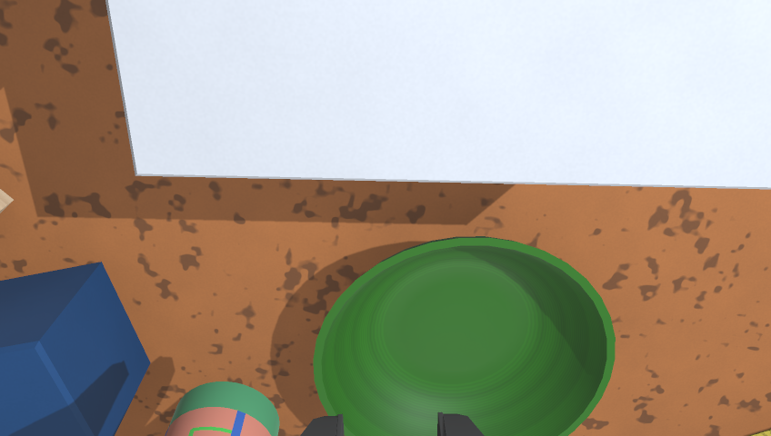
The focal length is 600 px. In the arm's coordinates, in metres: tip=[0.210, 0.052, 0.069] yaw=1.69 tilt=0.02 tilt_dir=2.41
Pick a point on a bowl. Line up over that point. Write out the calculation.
Bowl: pixel (465, 342)
Where the gripper would land: (381, 168)
Gap right in the image: about 0.033 m
Gap up in the image: about -0.075 m
Image right, in the arm's axes = (cos(yaw), sin(yaw)) = (cos(1.69), sin(1.69)) = (-0.119, 0.993)
Image up, in the arm's axes = (-sin(yaw), cos(yaw)) = (-0.993, -0.119)
Move = gap right * image right + gap up * image up = 0.033 * (-0.119, 0.993) + (-0.075) * (-0.993, -0.119) = (0.071, 0.042) m
New position = tip + move = (0.210, 0.052) + (0.071, 0.042) = (0.281, 0.094) m
Distance to move = sqrt(0.071^2 + 0.042^2) = 0.082 m
Already lined up (within 0.02 m)? 0.082 >= 0.02, so no
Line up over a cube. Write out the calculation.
Cube: pixel (66, 354)
Where the gripper would land: (381, 168)
Gap right in the image: about -0.105 m
Gap up in the image: about -0.046 m
Image right, in the arm's axes = (cos(yaw), sin(yaw)) = (cos(1.69), sin(1.69)) = (-0.119, 0.993)
Image up, in the arm's axes = (-sin(yaw), cos(yaw)) = (-0.993, -0.119)
Move = gap right * image right + gap up * image up = -0.105 * (-0.119, 0.993) + (-0.046) * (-0.993, -0.119) = (0.058, -0.099) m
New position = tip + move = (0.210, 0.052) + (0.058, -0.099) = (0.268, -0.047) m
Distance to move = sqrt(0.058^2 + (-0.099)^2) = 0.115 m
Already lined up (within 0.02 m)? 0.115 >= 0.02, so no
